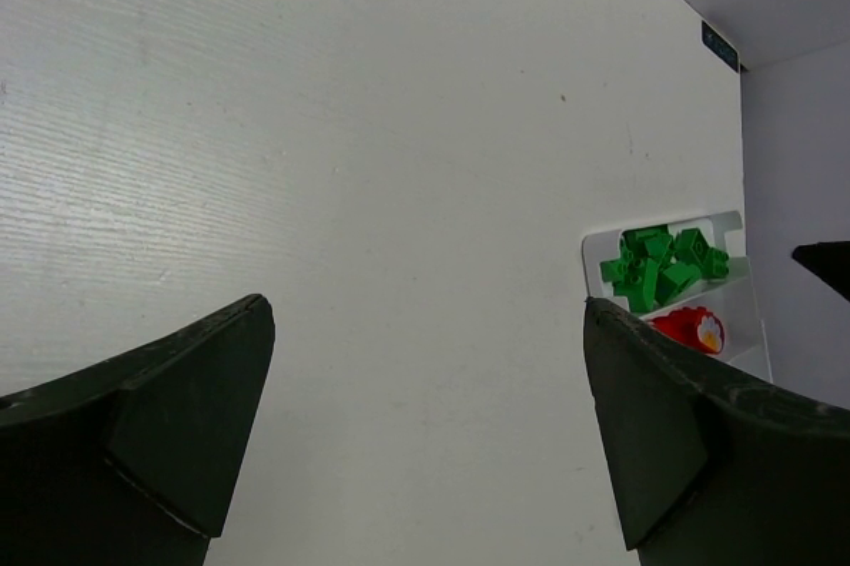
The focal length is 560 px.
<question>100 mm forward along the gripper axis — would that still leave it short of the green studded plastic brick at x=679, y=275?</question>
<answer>yes</answer>
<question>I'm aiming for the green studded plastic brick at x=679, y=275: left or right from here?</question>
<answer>right</answer>
